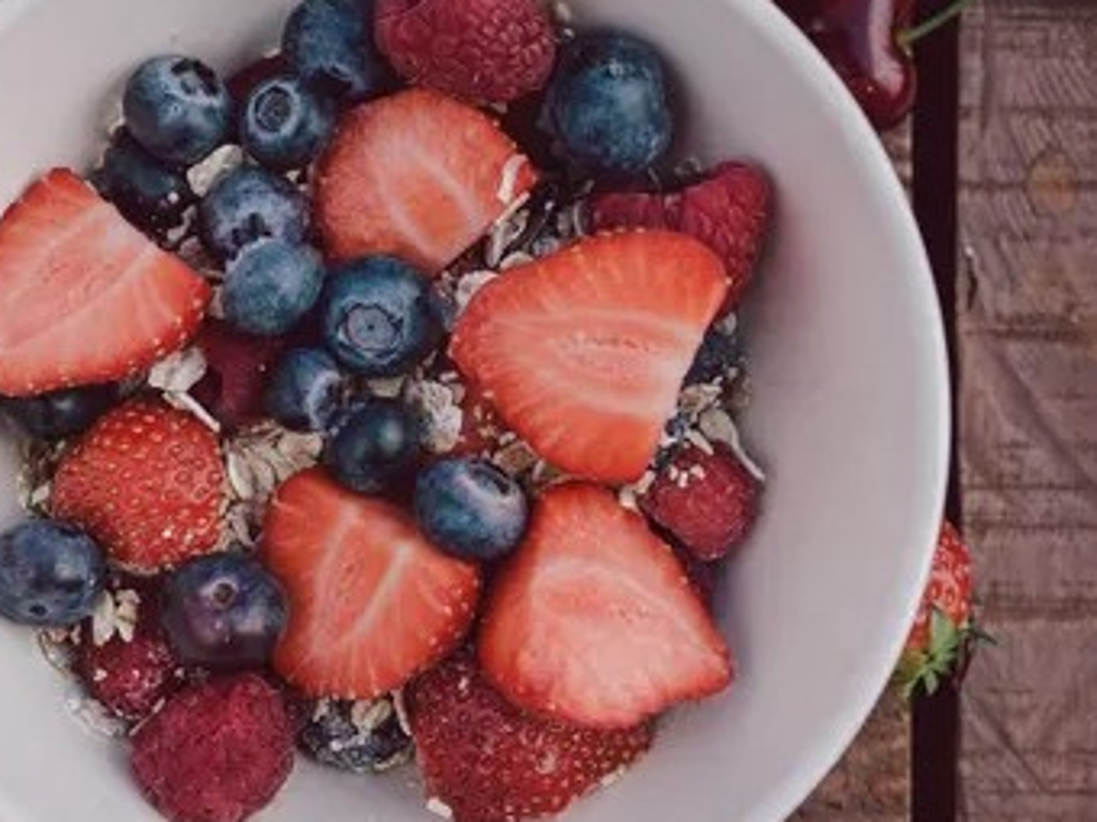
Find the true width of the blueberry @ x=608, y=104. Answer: roughly 0.017 metres
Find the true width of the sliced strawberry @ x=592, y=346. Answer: roughly 0.034 metres
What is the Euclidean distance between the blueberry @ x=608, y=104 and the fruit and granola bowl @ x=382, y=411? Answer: roughly 0.048 metres
